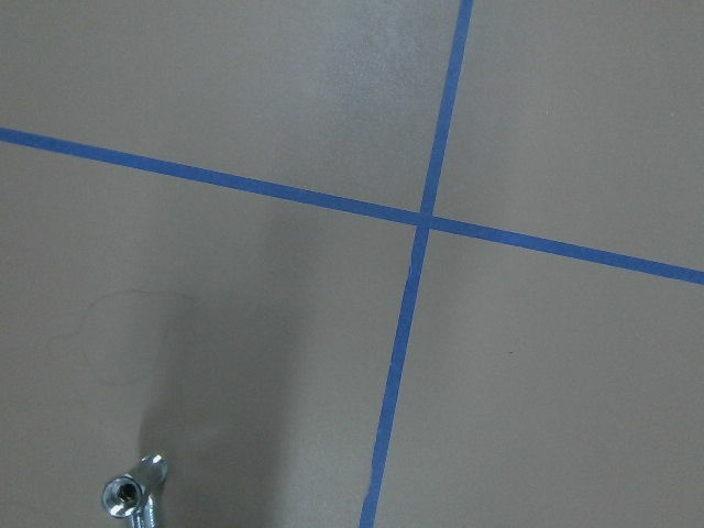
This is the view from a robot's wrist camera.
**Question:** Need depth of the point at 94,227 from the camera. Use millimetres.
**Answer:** Roughly 373 millimetres.

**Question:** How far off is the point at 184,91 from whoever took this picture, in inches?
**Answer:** About 15.2 inches.

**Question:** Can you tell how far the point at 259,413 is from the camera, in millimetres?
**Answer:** 367 millimetres or so.

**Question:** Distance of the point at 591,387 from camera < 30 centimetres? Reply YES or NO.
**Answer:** NO

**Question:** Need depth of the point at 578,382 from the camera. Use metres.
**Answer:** Close to 0.379 metres.

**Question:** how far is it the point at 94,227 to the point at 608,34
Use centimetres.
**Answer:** It's about 42.6 centimetres.

